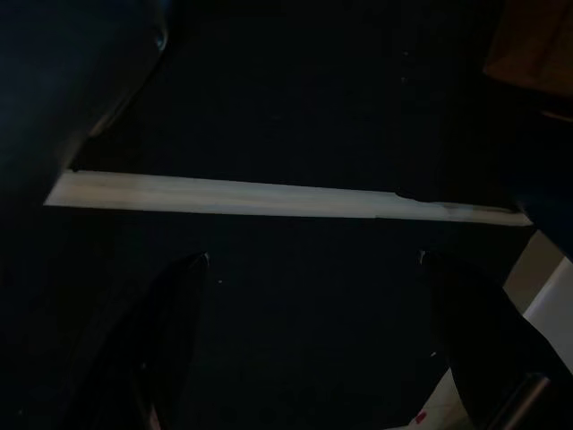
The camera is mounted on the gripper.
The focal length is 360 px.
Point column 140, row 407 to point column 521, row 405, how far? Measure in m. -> Around 0.070 metres.
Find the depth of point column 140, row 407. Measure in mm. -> Around 66 millimetres.
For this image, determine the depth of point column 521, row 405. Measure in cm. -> Around 6.7 centimetres.
